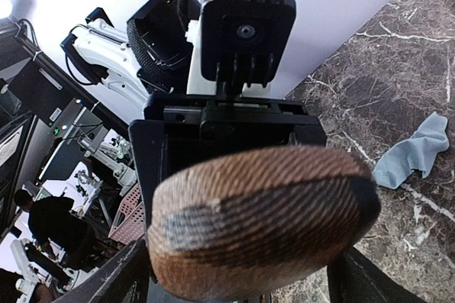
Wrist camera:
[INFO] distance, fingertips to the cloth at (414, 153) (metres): 0.240
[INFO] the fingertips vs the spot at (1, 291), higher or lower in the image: higher
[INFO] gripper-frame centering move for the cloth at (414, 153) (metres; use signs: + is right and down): (0.191, 0.044)
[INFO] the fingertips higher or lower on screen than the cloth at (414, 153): lower
